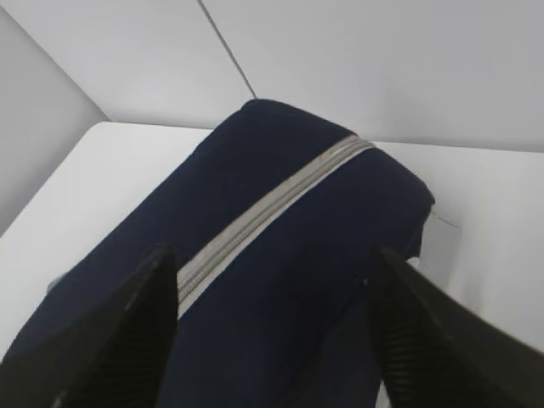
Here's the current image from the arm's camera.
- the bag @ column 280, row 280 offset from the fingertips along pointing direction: 4.1 cm
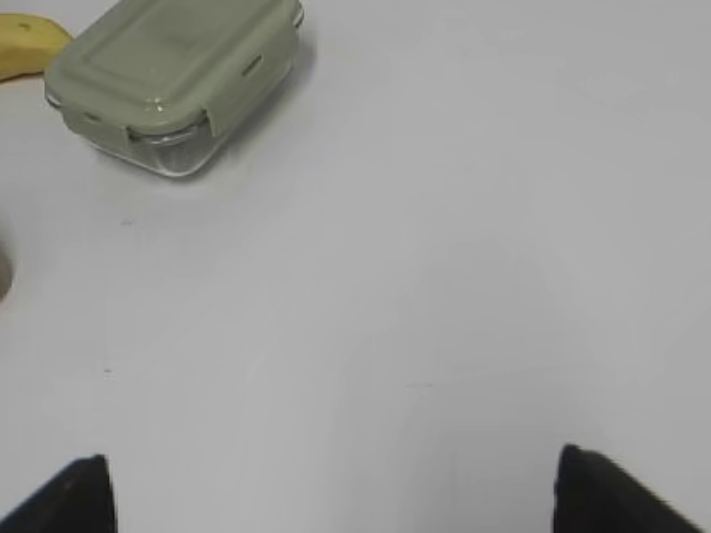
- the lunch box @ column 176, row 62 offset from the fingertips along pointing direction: 37.4 cm
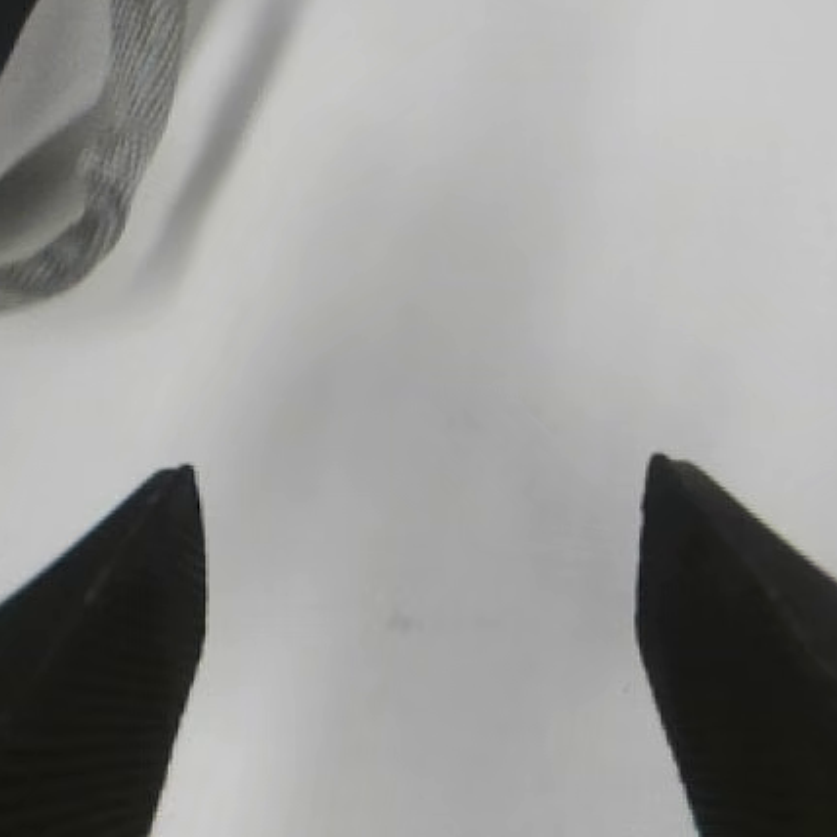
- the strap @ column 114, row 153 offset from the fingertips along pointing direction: 20.6 cm
